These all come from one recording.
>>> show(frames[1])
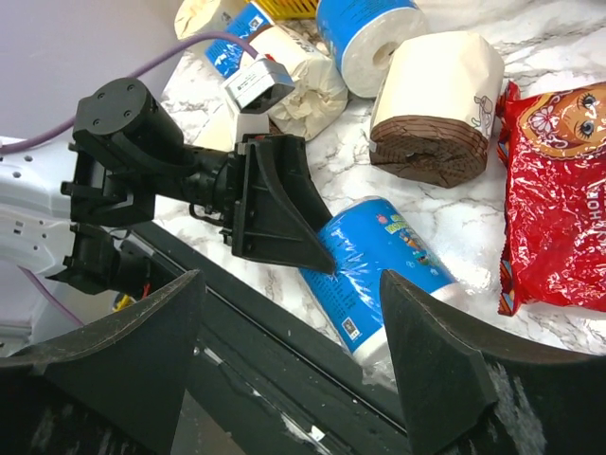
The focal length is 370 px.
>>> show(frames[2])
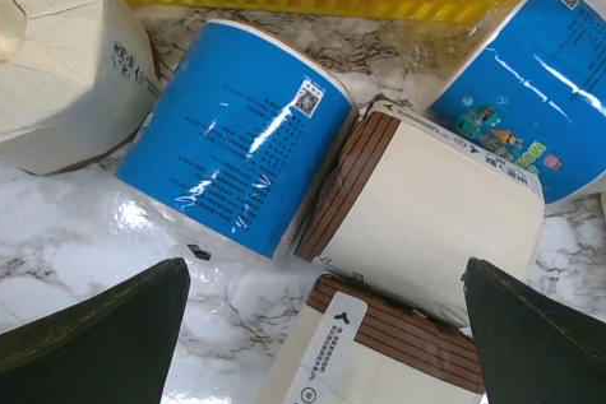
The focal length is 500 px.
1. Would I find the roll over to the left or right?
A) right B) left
A) right
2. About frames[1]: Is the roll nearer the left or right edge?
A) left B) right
B) right
